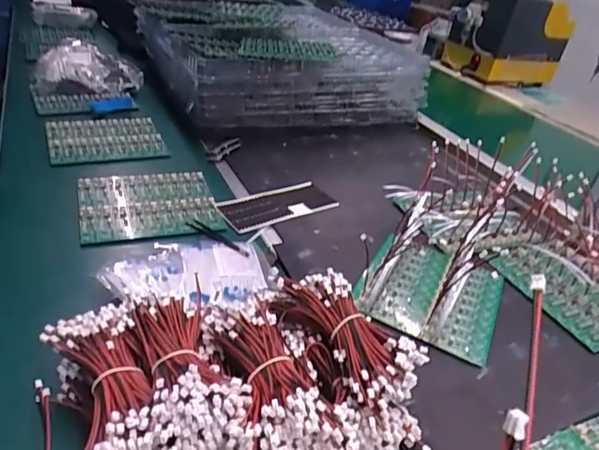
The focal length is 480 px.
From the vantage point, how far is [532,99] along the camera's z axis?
1.50m

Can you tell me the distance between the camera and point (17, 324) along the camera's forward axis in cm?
49.8

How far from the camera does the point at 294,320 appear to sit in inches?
20.04

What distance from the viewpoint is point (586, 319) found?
0.63 m

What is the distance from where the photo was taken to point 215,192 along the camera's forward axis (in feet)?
2.67

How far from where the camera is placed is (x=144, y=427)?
0.34 m

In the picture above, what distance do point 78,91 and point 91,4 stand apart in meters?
0.68

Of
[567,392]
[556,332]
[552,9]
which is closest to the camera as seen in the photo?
[567,392]

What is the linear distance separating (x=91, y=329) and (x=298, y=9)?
121.3cm

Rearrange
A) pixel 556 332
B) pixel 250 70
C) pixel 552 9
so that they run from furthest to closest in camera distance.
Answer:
pixel 552 9 > pixel 250 70 > pixel 556 332

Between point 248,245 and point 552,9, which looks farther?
point 552,9

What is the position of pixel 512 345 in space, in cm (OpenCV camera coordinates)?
(25.8, 14.6, 58.1)

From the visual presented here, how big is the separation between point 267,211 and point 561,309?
1.438 feet

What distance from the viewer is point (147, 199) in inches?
29.12

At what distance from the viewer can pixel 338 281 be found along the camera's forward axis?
1.660 feet

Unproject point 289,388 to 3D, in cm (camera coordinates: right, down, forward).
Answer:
(-0.8, 12.8, 37.4)

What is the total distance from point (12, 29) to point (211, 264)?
133.7 cm

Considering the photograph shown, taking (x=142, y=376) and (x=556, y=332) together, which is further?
(x=556, y=332)

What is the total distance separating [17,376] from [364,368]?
32.7 cm

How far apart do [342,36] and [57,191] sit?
84.7 centimetres

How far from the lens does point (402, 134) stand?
1.08 meters

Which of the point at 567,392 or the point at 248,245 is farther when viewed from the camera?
the point at 248,245

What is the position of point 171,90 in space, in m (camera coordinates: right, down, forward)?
(-0.292, -0.307, 1.094)
